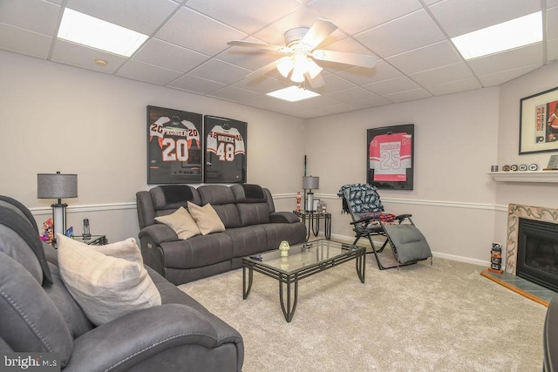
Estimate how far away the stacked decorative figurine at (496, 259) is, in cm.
352.7
